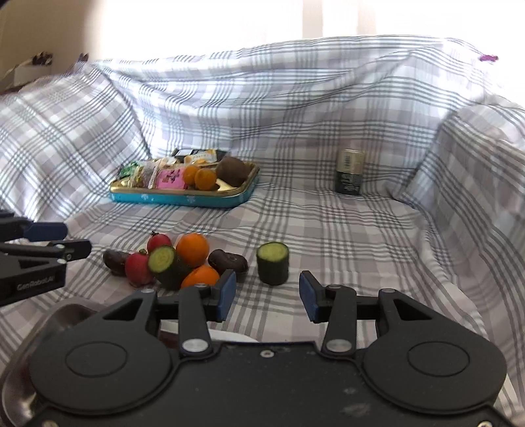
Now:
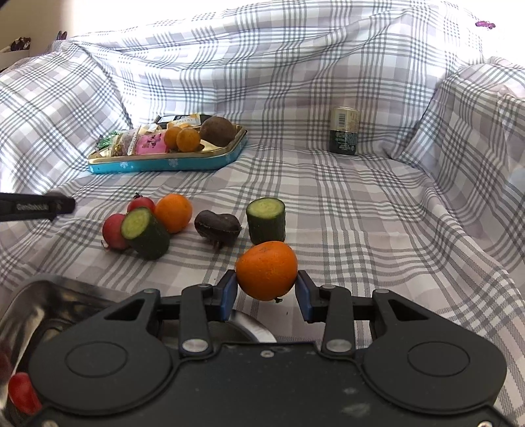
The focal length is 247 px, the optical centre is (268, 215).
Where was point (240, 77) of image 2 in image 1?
[254, 117]
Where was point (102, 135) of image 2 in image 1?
[122, 163]
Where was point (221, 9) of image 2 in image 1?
[237, 48]
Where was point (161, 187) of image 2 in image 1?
[180, 223]
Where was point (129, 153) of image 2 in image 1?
[149, 187]
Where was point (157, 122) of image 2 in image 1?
[174, 154]
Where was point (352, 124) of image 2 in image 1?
[357, 166]
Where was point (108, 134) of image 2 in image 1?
[128, 162]
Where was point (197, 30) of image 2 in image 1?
[214, 68]
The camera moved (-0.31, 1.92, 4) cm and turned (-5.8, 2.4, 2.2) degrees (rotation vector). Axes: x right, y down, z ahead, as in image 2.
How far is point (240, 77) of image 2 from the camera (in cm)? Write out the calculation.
Match in image 1: (254, 117)
Lens distortion: too large to triangulate
Depth by eye: about 44.1 cm
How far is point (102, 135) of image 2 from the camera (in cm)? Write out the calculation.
Match in image 1: (122, 163)
Lens distortion: too large to triangulate
Depth by eye: about 45.9 cm
